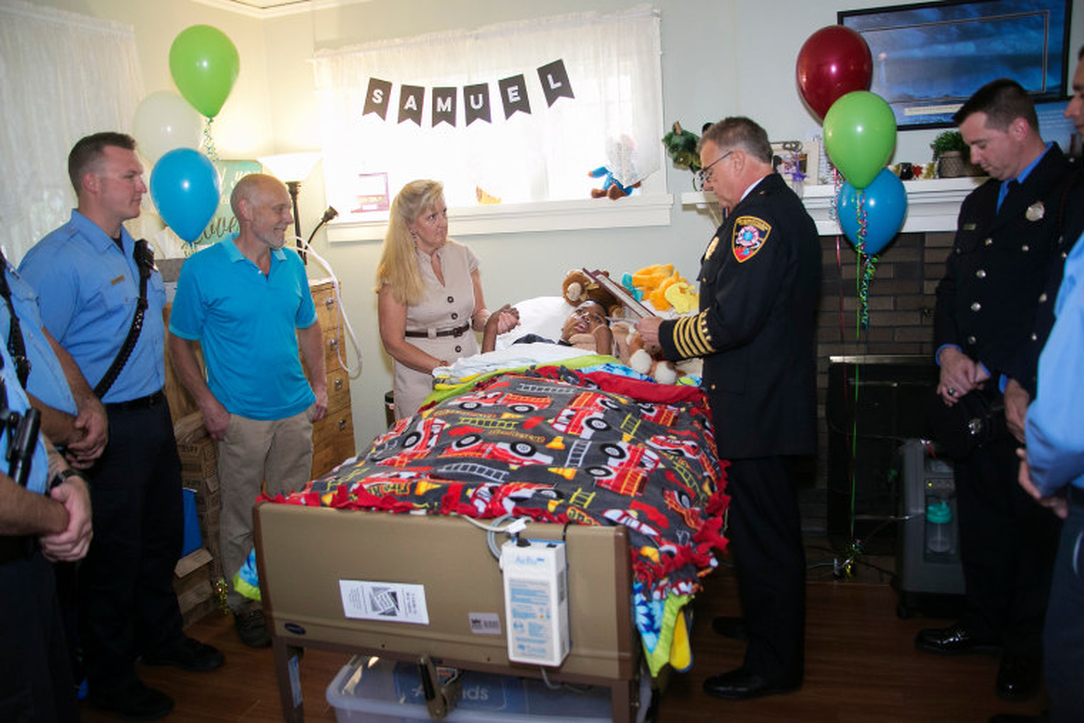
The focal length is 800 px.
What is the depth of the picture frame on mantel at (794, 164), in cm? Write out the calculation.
Edges: (774, 156), (823, 156)
Physical size ≈ 21.8 cm
Size in the image = 823 - 774 = 49 px
Distance from the camera = focal length · physical size / size in the image = 800 · 21.8 / 49 = 355.9 cm
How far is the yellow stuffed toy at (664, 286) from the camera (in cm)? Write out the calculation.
Edges: (642, 268), (690, 313)
Physical size ≈ 28.3 cm
Size in the image = √((690 - 642)² + (313 - 268)²) = 66 px
Distance from the camera = focal length · physical size / size in the image = 800 · 28.3 / 66 = 343.0 cm
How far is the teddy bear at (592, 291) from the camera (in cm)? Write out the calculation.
Edges: (569, 272), (621, 315)
Physical size ≈ 29.6 cm
Size in the image = √((621 - 569)² + (315 - 272)²) = 67 px
Distance from the camera = focal length · physical size / size in the image = 800 · 29.6 / 67 = 353.4 cm
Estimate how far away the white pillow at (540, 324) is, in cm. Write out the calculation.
Edges: (496, 348), (573, 307)
Physical size ≈ 39.0 cm
Size in the image = √((573 - 496)² + (348 - 307)²) = 87 px
Distance from the camera = focal length · physical size / size in the image = 800 · 39.0 / 87 = 358.6 cm
